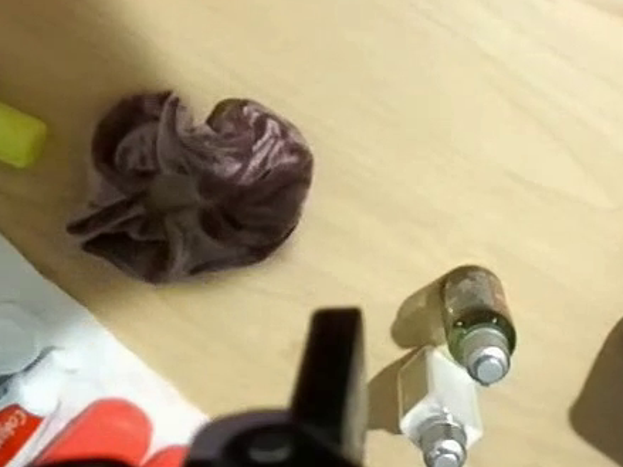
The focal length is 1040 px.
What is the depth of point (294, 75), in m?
0.445
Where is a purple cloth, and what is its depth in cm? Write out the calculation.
Position in the image: (202, 188)
Opposite edges: (90, 159), (298, 219)
Span in pixels = √((298 - 90)² + (219 - 159)²) = 216 px
Physical span ≈ 8.8 cm
Depth = focal length × physical span / span in pixels = 1040 × 8.8 / 216 = 42.4 cm
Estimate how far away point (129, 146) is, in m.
0.429
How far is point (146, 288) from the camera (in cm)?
47.1
